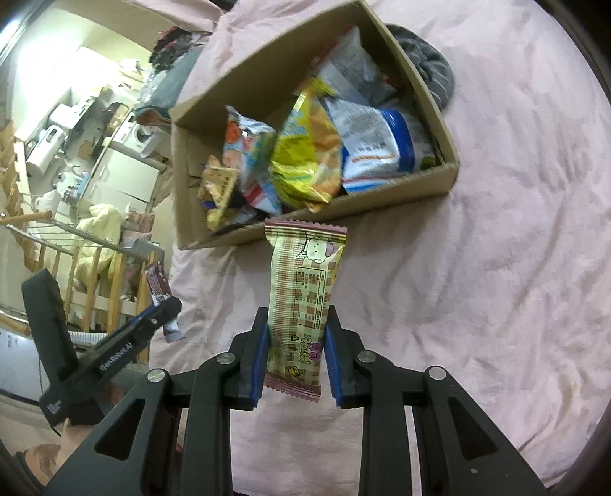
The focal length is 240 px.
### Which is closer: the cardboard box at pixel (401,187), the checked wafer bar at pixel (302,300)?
checked wafer bar

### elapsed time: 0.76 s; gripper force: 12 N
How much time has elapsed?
0.76 s

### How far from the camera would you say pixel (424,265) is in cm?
17.2

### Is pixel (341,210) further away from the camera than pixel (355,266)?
Nope

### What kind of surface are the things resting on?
They are on a wrinkled, pale pink cloth that looks like a bed sheet.

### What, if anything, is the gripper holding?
It is holding a wrapped snack bar with a checked pattern.

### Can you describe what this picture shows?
A black gripper has a checked, wrapped snack bar between its jaws, above a pale pink cloth where an open cardboard box of colourful packets sits, with a cluttered room in the background.

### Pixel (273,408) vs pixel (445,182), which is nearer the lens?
pixel (445,182)

